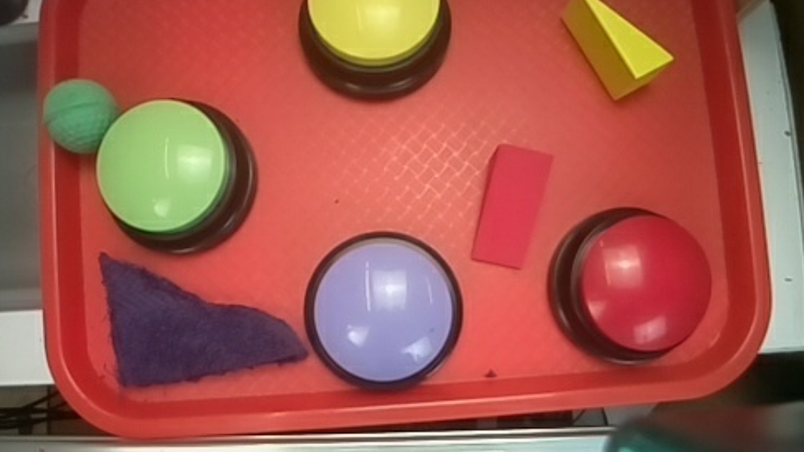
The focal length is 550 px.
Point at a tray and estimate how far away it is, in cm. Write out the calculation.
Location: (399, 151)
Edge pixels: (41, 185), (751, 137)
Span in pixels = √((751 − 41)² + (185 − 137)²) = 712 px
Physical span ≈ 43.0 cm
Distance = focal length × physical span ÷ span in pixels = 550 × 43.0 ÷ 712 = 33.2 cm
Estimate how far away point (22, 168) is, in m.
0.35
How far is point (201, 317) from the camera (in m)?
0.32
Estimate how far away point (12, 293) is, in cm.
34.4
